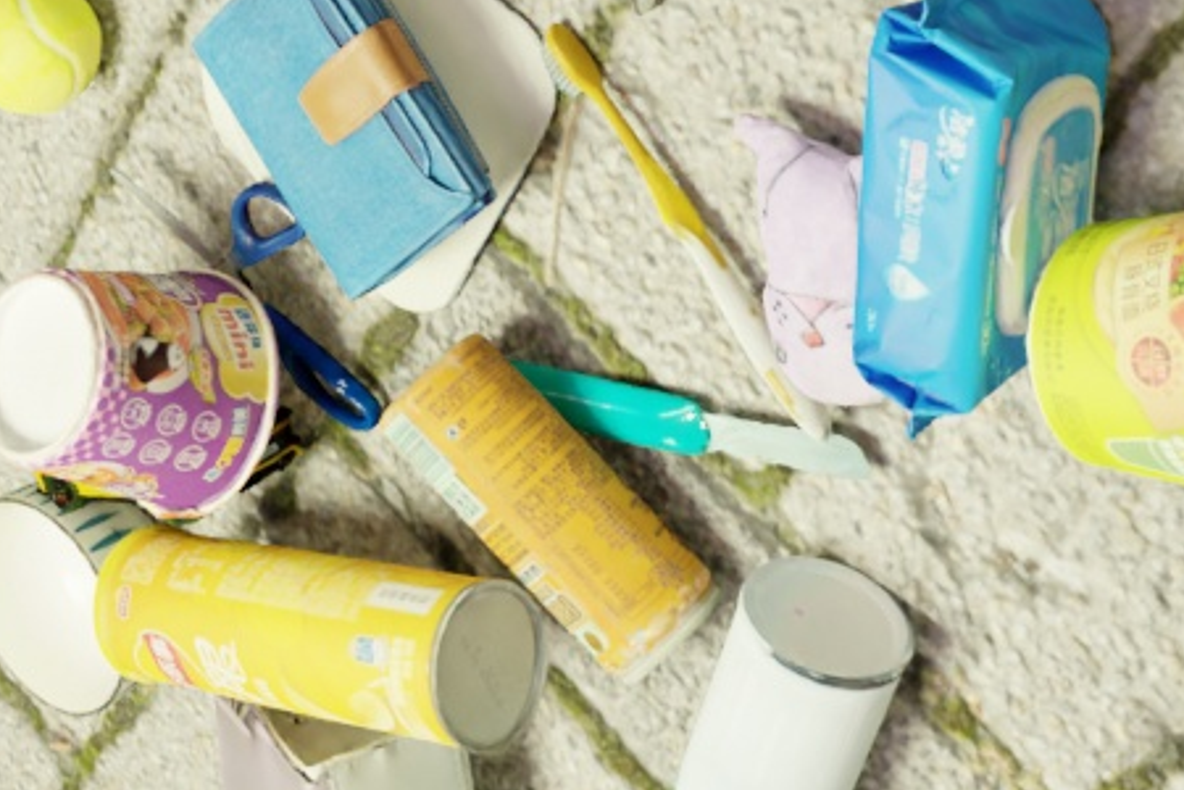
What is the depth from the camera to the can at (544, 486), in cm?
97.5
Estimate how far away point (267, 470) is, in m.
1.117
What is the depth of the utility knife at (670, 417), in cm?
97.3
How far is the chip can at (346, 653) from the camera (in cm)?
103.4
